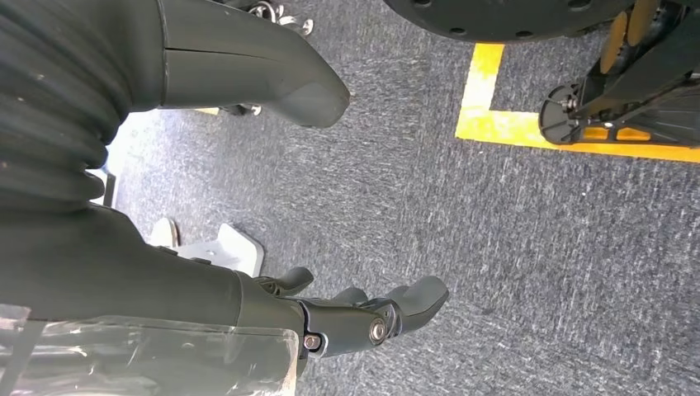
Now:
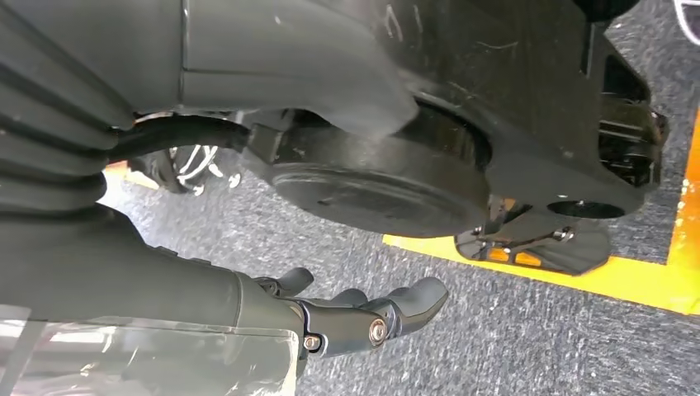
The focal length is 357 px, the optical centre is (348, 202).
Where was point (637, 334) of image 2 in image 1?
out of view
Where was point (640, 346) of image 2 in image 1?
out of view
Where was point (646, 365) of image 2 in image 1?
out of view
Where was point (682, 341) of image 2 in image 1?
out of view
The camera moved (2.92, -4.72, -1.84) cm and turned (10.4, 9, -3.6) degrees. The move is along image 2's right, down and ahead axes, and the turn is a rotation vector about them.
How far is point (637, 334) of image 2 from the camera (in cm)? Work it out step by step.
Match in image 1: out of view, so can't triangulate
Estimated depth ≈ 42.9 cm
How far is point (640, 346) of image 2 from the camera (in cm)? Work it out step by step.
Match in image 1: out of view, so can't triangulate
Estimated depth ≈ 42.5 cm
